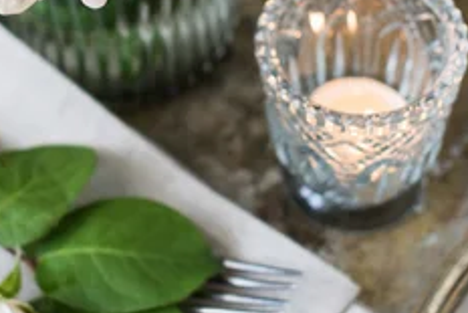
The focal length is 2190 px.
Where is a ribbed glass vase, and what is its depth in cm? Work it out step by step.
Location: (132, 35)
Endpoints: (11, 31), (232, 33)
Apparent size = √((232 − 11)² + (33 − 31)²) = 221 px
Real size ≈ 7.8 cm
Depth = focal length × real size / apparent size = 2190 × 7.8 / 221 = 77.3 cm
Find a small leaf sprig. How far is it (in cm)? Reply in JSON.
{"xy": [69, 267], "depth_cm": 70.7}
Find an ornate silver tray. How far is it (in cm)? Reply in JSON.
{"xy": [245, 168], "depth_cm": 76.9}
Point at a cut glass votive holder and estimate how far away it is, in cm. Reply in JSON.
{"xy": [372, 49], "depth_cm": 77.3}
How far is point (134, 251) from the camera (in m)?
0.707
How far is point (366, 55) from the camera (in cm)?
77.5
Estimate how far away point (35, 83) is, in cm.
76.5
